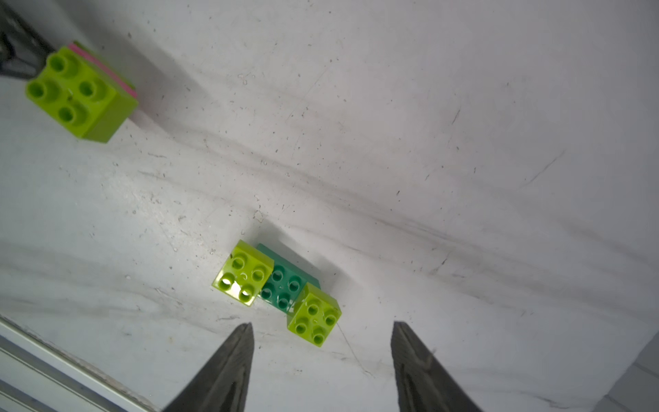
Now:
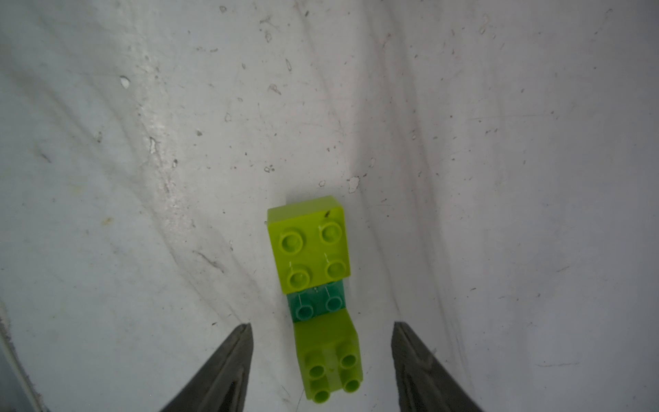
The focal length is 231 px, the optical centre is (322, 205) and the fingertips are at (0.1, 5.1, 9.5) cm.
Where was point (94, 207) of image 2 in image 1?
[160, 337]
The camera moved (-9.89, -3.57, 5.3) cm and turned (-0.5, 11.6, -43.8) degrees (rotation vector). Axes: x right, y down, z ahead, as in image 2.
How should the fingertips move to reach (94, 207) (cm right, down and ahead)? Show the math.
In image 1: (160, 337)
Lens distortion: small, but non-square pixels can throw off triangulation
Depth by eye: about 10.9 cm
Right of the camera = (x - centre x) * depth / focal length = (94 - 322) * 10.9 / 231 = -10.8 cm
Down from the camera = (y - centre y) * depth / focal length = (207 - 205) * 10.9 / 231 = 0.1 cm
Offset = (right, down, depth) - fingertips = (-10.8, 0.1, 10.9) - (0.1, 5.1, 9.5) = (-10.9, -5.0, 1.4) cm
Would closing now pinch that exact spot? no
